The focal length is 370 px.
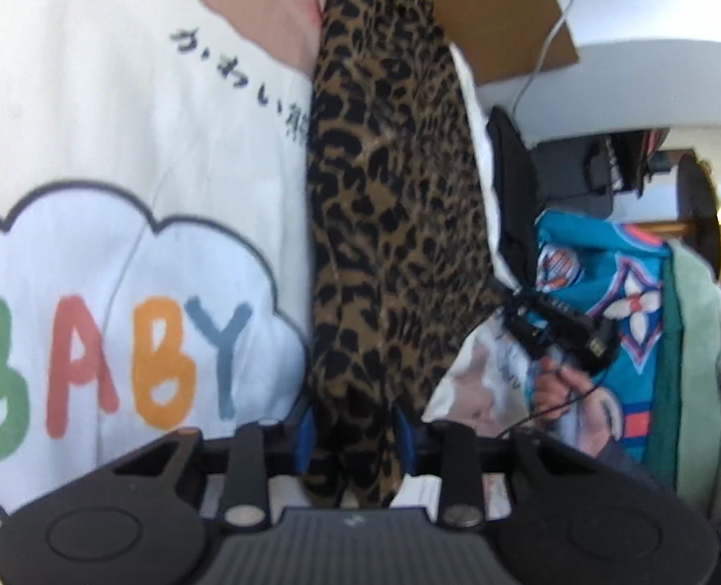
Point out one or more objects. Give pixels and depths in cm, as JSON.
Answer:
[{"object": "leopard-print garment", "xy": [388, 207], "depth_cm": 23.6}, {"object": "teal patterned cloth", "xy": [608, 277], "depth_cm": 61.4}]

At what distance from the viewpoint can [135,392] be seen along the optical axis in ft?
0.365

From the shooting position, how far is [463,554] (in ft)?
0.144

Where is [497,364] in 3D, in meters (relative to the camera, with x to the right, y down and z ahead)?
(0.194, 0.100, 0.493)

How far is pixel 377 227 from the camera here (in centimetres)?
23.0

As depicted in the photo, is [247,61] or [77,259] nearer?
[77,259]

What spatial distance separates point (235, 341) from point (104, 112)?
0.373 ft

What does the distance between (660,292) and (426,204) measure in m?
0.583

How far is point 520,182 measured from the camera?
59.1 cm

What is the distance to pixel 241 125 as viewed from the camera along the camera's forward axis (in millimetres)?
166

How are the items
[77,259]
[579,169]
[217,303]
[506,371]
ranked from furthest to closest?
1. [579,169]
2. [506,371]
3. [217,303]
4. [77,259]

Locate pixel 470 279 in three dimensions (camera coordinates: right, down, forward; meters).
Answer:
(0.119, -0.015, 0.389)

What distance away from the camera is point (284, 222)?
0.187m

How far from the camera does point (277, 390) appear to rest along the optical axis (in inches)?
6.64

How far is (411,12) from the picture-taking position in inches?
10.96

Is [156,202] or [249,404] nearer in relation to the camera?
[156,202]

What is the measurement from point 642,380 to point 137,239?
2.501 ft

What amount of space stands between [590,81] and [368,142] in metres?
0.603
